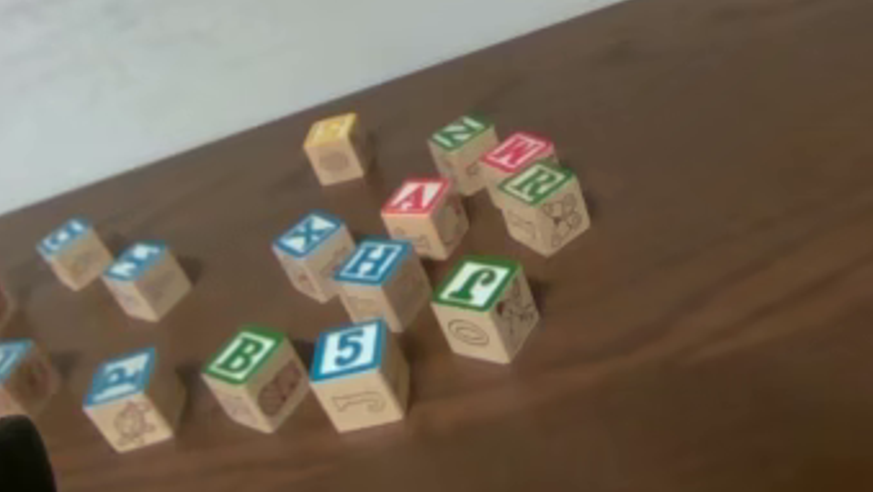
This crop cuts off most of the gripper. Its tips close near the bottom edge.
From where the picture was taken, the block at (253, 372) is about 0.344 meters away.
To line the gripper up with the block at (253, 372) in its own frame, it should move 0.085 meters to the left and 0.146 meters down.
